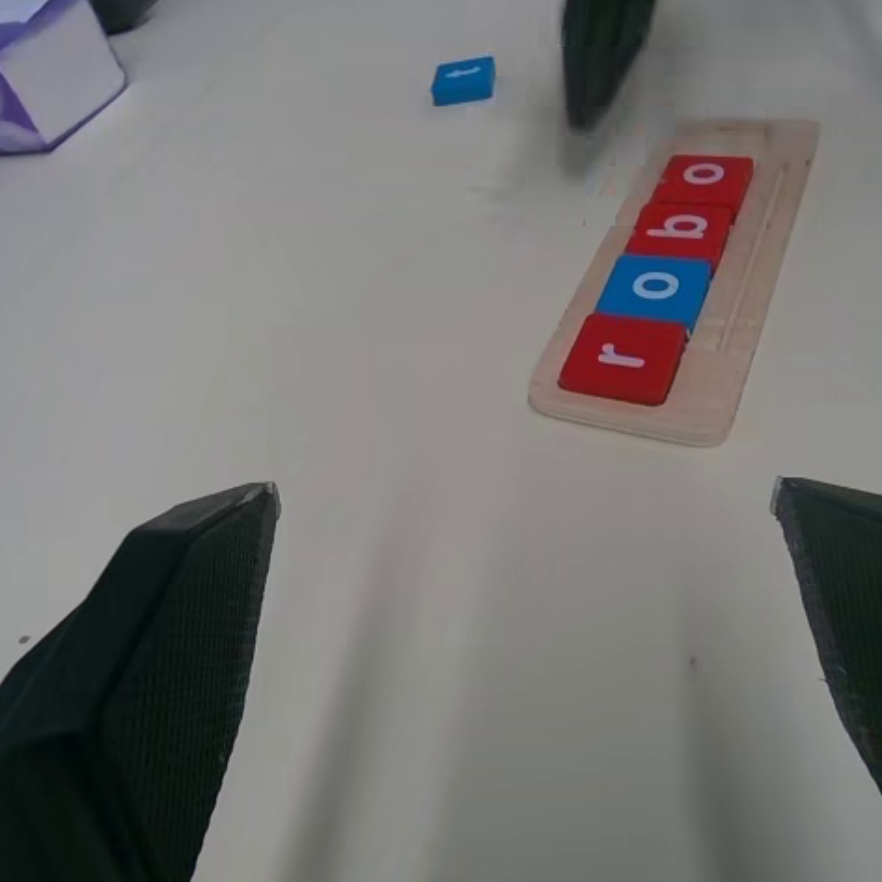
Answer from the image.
Looking at the gripper camera image, is the blue tile narrower than 1.3 cm? Return JSON. -> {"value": false}
Camera directions only: what left/right, up/down and forward/back move takes the wooden tray located at (x=696, y=416) to the blue tile located at (x=662, y=289)? Give it in centimetres. Use signs: + is right and up and forward. Return JSON. -> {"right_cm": -0.2, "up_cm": 3.9, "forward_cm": 2.7}
